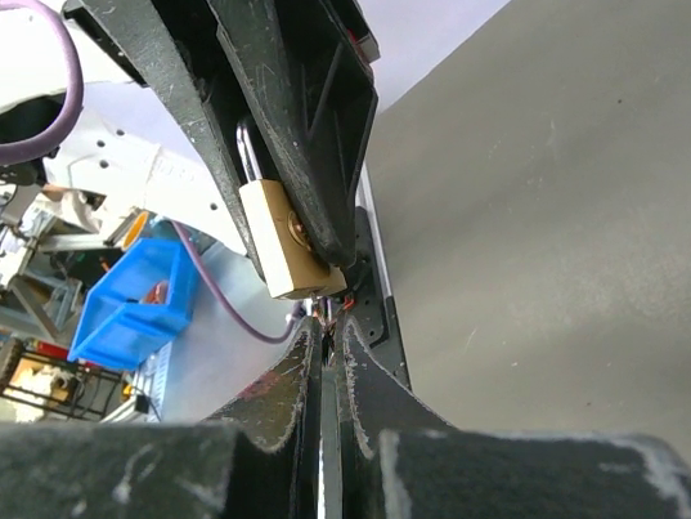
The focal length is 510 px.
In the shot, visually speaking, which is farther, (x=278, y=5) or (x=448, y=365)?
(x=448, y=365)

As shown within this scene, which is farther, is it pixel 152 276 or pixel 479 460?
pixel 152 276

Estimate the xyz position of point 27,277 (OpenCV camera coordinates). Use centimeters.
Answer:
(-213.5, 12.1, 335.3)

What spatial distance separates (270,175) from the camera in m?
0.140

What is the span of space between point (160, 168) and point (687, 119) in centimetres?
44.0

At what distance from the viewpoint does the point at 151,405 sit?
32.61 inches

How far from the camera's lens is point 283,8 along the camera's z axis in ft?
0.515

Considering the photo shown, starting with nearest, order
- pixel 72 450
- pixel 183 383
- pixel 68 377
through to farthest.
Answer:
pixel 72 450
pixel 183 383
pixel 68 377

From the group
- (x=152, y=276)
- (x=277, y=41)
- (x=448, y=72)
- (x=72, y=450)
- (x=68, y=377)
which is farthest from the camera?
(x=68, y=377)

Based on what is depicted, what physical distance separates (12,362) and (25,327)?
799 mm

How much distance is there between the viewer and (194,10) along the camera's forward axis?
154mm

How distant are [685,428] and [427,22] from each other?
57.1 centimetres

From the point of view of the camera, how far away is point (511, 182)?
489 mm

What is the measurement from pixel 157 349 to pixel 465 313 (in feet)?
2.081

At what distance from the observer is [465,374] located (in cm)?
43.2

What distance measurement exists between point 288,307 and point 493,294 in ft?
1.019

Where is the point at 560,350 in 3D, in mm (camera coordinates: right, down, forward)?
(163, 69, 380)

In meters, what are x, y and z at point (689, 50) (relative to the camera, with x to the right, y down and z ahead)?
(0.283, -0.172, 0.410)

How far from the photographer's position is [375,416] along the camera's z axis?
7.9 cm

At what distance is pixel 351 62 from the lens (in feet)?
0.573

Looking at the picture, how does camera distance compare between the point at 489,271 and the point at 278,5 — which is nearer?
the point at 278,5

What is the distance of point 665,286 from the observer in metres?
0.345

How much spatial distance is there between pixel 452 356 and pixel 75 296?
11.931 feet
